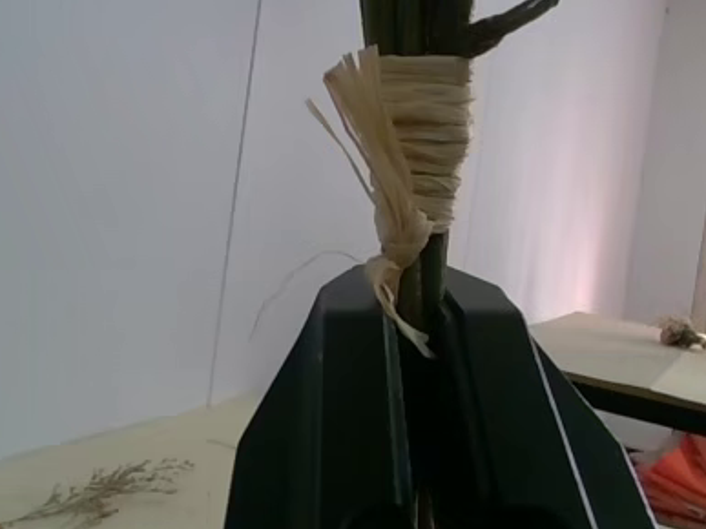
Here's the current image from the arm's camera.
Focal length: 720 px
1. What's the range from the camera to pixel (x=475, y=373)? Measure in meters.
0.069m
2. From the camera's point of view, is the raffia binding located at (x=411, y=130) or pixel (x=6, y=497) farther away?
pixel (x=6, y=497)
3. Compare the depth of pixel (x=207, y=305) and pixel (x=442, y=373). Which is farther?
pixel (x=207, y=305)
4. How far is pixel (x=409, y=185) from where the picture was taken? Measure in meters.
0.083m
5. Estimate, in the real 3D scene, the distance from the raffia binding located at (x=411, y=130) to pixel (x=396, y=92). Measure in meters.
0.005m
6. Estimate how far pixel (x=475, y=373) lies from pixel (x=358, y=389) in the physical scene. Measure in meters.
0.011m
7. distance from camera to pixel (x=358, y=389)? Measure in meters.
0.067m
